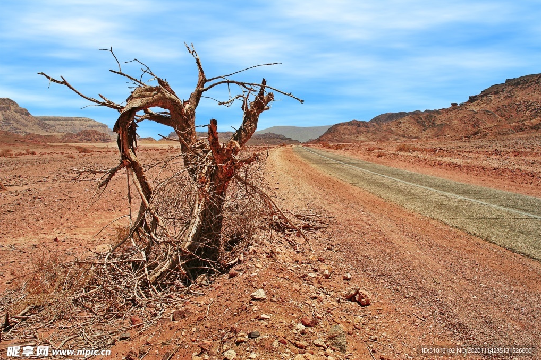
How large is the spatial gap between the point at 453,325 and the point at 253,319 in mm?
1963

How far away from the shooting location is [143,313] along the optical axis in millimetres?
4090

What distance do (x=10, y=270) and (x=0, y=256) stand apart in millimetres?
890

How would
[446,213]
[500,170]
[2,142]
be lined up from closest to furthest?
[446,213] → [500,170] → [2,142]

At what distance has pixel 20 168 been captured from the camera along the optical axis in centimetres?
1939

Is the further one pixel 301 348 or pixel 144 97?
pixel 144 97

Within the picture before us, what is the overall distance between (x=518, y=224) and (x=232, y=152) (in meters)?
5.27

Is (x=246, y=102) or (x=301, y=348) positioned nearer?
(x=301, y=348)

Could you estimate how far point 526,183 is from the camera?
10.8 meters

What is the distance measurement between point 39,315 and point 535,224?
7778 millimetres

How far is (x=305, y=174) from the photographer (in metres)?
14.0

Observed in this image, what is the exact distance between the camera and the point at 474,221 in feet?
21.4

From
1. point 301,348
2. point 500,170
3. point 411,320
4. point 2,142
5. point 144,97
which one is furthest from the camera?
point 2,142

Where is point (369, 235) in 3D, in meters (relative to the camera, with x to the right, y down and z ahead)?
(1.71, 0.96, 6.00)

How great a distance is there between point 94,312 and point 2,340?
91 cm

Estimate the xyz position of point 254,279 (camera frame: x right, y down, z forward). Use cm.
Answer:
(-19, 115, 402)

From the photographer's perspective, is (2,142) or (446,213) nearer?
(446,213)

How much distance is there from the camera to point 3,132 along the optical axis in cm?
7006

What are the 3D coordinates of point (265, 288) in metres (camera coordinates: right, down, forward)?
(-0.06, 1.18, 3.79)

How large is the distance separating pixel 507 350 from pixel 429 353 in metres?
0.68

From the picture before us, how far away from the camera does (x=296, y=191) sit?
388 inches

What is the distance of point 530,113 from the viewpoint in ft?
176

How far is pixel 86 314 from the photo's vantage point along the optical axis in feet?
13.9
